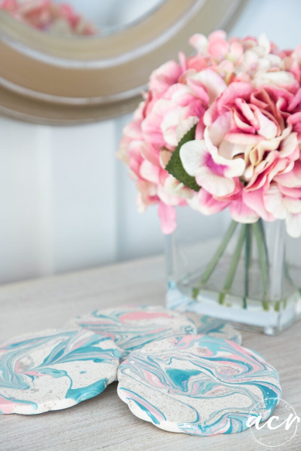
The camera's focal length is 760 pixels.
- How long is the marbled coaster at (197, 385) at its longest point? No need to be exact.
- In the real world, the longest dimension of the marbled coaster at (197, 385) is about 0.10 metres.
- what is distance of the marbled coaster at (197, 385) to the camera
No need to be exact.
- The marbled coaster at (197, 385) appears at a camera distance of 0.49 metres.
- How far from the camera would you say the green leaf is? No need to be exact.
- The distance between the camera and the green leaf comes out to 0.54 metres.
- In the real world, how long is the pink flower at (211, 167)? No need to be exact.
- Judging from the image, the pink flower at (211, 167) is about 0.05 metres long.
